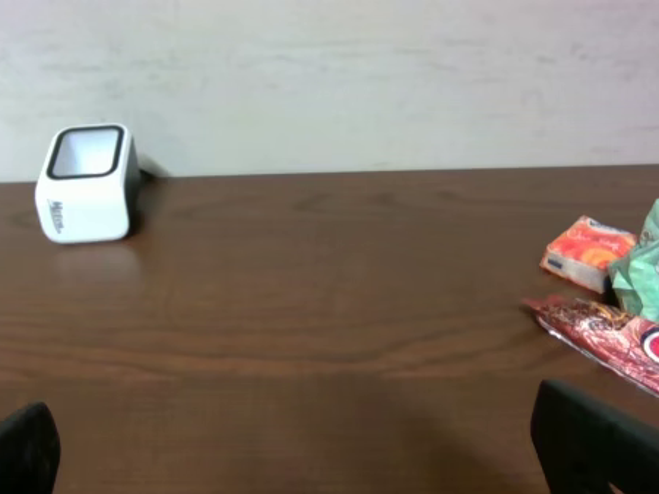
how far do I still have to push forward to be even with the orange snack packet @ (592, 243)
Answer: 11.5 inches
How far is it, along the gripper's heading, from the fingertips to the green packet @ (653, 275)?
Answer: 8.9 inches
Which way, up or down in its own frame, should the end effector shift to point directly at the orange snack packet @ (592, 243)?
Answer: down
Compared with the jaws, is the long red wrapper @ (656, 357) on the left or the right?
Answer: right
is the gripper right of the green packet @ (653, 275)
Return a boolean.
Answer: false
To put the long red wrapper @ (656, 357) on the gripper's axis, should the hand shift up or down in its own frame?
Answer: down
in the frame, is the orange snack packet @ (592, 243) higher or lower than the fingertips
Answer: higher
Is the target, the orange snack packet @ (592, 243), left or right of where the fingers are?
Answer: right
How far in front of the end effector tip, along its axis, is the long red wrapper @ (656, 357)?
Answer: 6.9 inches
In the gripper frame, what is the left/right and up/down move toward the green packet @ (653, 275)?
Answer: 10.3 inches to the right, 3.0 inches down
